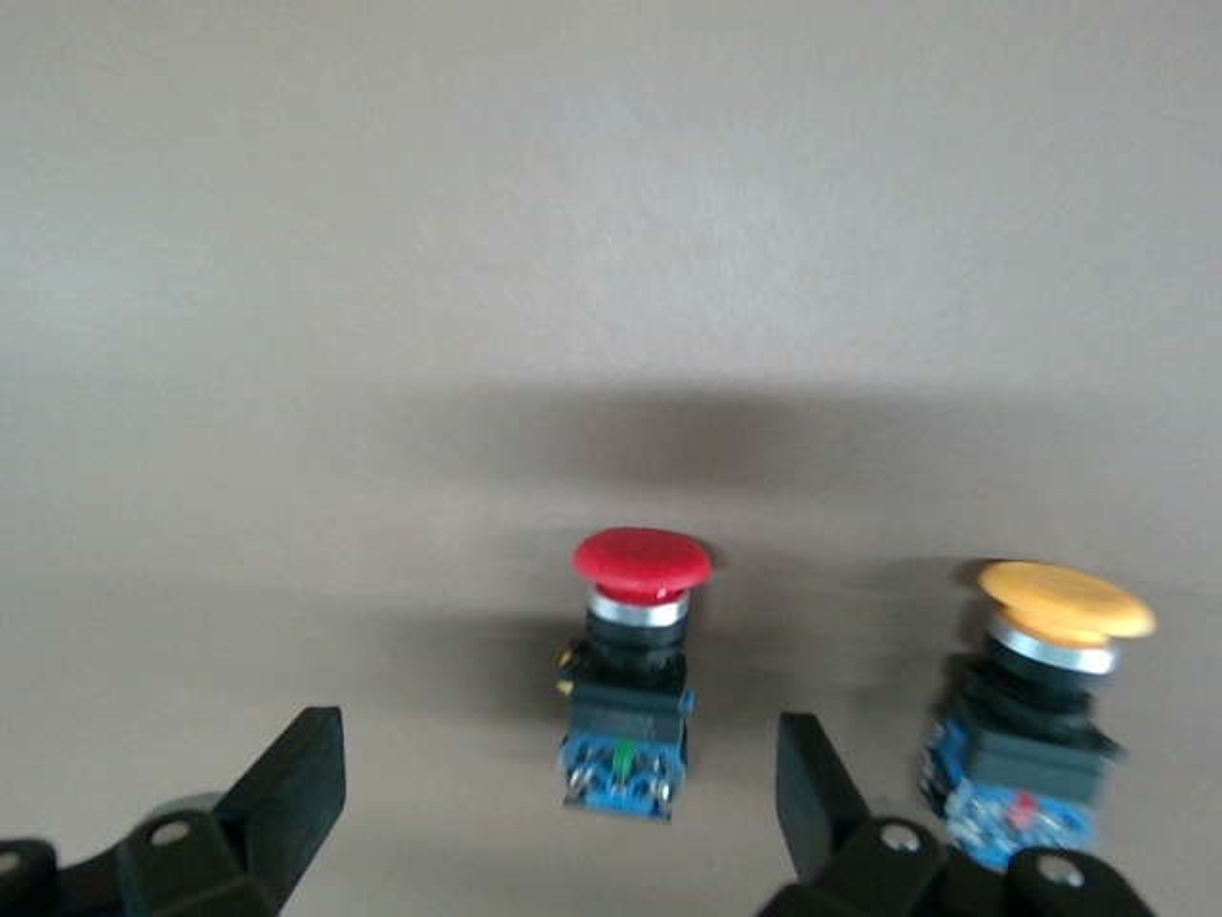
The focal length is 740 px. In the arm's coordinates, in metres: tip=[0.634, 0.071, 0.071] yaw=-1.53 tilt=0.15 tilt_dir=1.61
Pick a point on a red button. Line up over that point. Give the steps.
Red button: at (634, 564)
Spot straight below the gripper: (598, 657)
Offset right in the image ≈ 0.010 m
Offset up in the image ≈ 0.027 m
Image right, in the arm's axes = (cos(yaw), sin(yaw)) = (cos(-1.53), sin(-1.53)) = (0.041, -0.999)
Image up, in the arm's axes = (-sin(yaw), cos(yaw)) = (0.999, 0.041)
Move = offset right × image right + offset up × image up = 0.010 × (0.041, -0.999) + 0.027 × (0.999, 0.041) = (0.027, -0.009) m
New position = tip + move = (0.634, 0.071) + (0.027, -0.009) = (0.661, 0.062) m
Distance to move = √(0.027² + (-0.009)²) = 0.028 m
Already lined up (within 0.02 m)? 0.028 ≥ 0.02, so no
